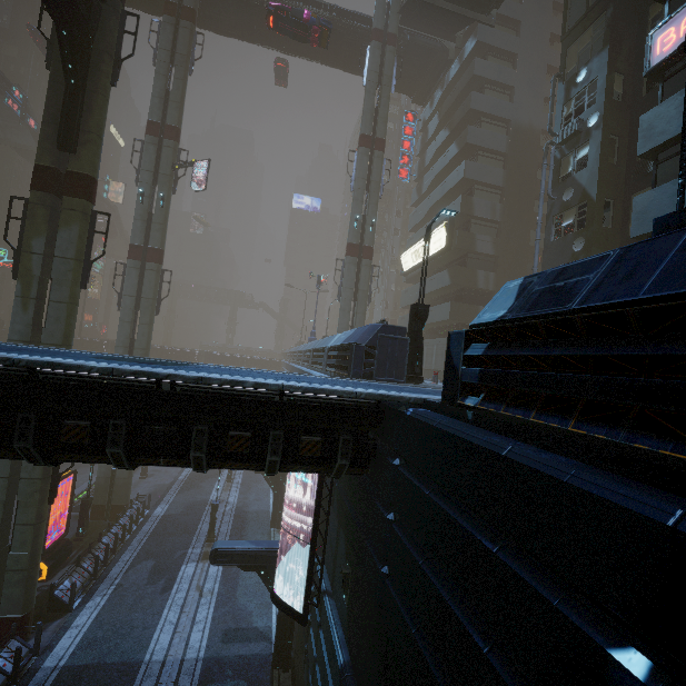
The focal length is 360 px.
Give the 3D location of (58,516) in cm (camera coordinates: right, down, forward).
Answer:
(-2091, 1278, 2630)

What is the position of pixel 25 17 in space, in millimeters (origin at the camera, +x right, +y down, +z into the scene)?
(-55217, -56585, 63576)

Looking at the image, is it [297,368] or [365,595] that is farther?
[297,368]

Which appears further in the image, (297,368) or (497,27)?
(497,27)

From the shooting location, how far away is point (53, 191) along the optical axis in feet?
48.9

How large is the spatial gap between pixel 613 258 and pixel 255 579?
22828 mm

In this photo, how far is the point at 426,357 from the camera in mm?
32215

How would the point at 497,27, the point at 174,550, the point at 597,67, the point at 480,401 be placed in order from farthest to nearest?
the point at 497,27, the point at 174,550, the point at 597,67, the point at 480,401

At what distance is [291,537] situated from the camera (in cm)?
1887

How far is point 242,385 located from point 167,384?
160 inches

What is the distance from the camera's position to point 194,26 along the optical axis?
26836mm

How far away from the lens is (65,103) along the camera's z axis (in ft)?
47.4

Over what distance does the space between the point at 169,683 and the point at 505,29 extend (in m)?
49.1

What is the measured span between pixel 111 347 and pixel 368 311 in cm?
4207

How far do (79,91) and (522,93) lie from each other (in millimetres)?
33143

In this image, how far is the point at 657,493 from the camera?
2363mm

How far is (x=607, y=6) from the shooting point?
55.1 ft

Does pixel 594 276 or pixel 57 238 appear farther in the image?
pixel 57 238

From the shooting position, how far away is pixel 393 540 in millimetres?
5826

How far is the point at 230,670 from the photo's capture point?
1395cm

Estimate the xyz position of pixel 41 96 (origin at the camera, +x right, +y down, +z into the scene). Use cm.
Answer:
(-5723, -4688, 6928)

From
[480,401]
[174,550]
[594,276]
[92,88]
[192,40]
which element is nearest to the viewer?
[594,276]

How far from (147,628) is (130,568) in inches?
200
